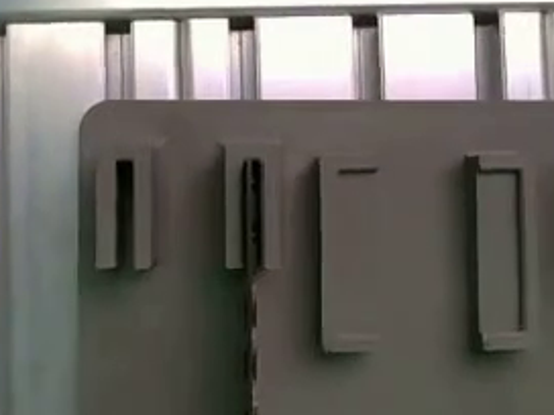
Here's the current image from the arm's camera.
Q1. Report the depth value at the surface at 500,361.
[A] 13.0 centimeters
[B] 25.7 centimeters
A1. B

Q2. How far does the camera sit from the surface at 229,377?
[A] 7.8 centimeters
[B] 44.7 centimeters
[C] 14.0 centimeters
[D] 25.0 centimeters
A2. D

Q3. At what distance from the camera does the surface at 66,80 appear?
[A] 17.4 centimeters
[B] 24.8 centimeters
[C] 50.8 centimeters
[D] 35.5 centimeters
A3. B

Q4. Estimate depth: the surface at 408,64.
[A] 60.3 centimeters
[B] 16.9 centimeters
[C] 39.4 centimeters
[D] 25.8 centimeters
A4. D

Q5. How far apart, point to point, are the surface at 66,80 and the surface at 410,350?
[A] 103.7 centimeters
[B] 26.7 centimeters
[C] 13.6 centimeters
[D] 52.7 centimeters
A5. C

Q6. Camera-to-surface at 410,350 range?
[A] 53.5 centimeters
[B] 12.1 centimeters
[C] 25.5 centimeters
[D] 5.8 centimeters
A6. C

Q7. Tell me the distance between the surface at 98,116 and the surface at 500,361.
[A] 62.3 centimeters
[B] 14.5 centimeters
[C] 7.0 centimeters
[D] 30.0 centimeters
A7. B

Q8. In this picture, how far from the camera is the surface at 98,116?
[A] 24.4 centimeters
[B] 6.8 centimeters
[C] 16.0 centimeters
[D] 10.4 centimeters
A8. A

